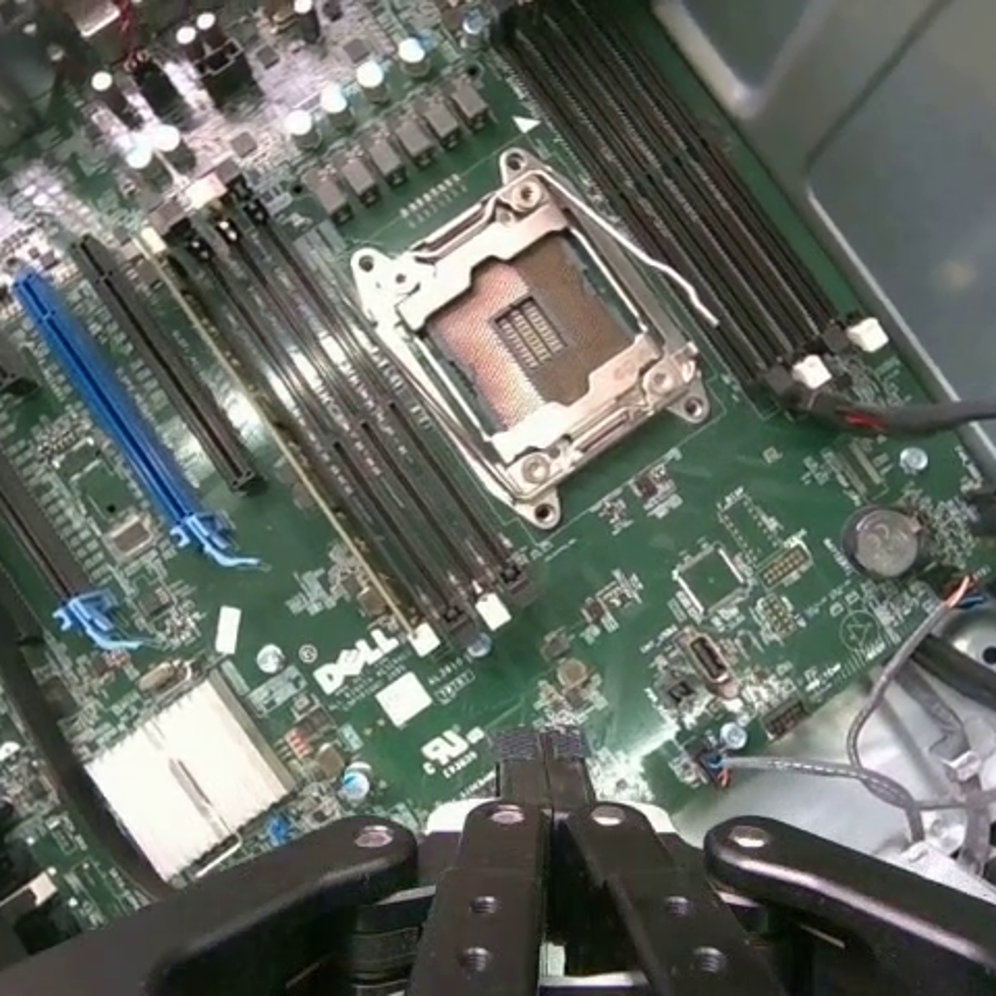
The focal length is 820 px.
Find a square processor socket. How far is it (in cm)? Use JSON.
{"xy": [523, 320], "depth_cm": 25.0}
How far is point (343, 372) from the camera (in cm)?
24.9
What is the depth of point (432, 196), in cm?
25.3
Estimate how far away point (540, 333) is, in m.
0.250
